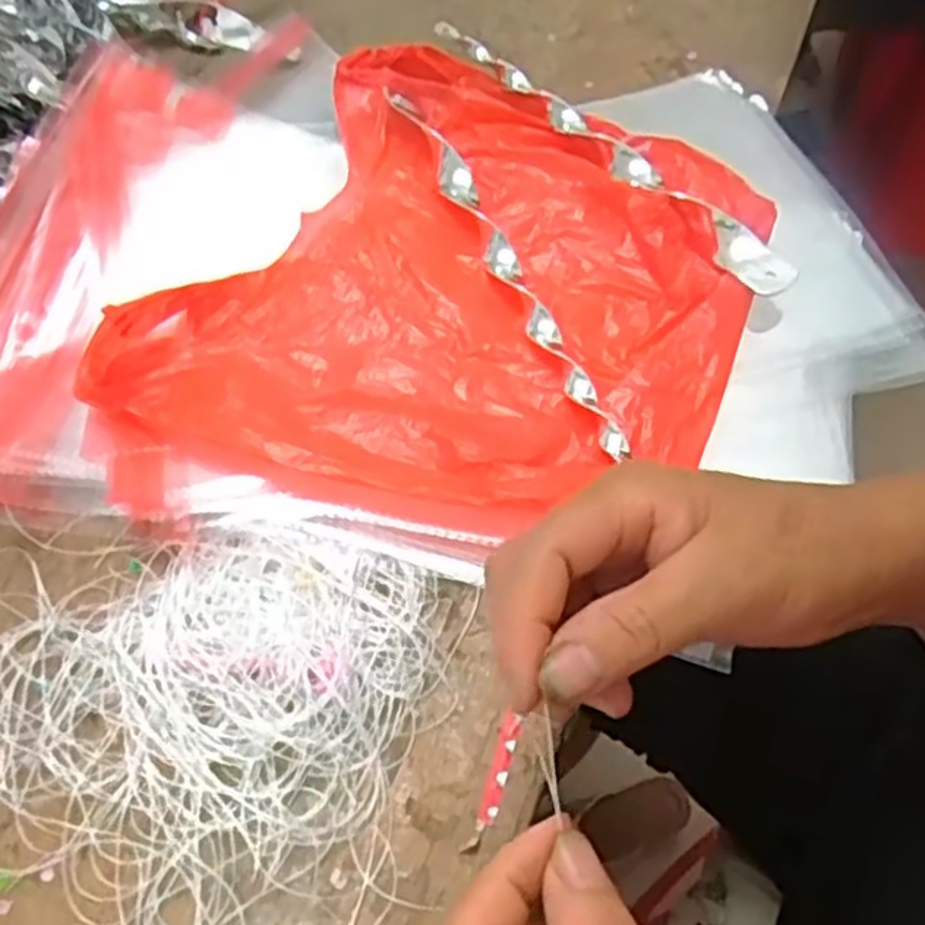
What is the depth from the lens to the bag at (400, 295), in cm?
46.0
